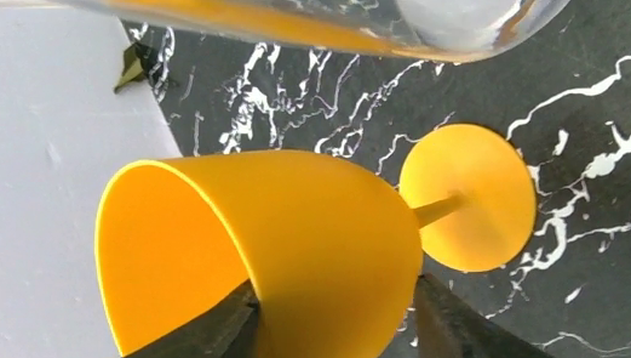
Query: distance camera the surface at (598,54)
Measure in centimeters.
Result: 20.1 centimetres
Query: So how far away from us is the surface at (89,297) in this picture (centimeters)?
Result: 42.9 centimetres
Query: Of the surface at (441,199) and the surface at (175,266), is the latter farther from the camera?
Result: No
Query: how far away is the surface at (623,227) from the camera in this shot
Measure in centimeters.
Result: 20.4 centimetres
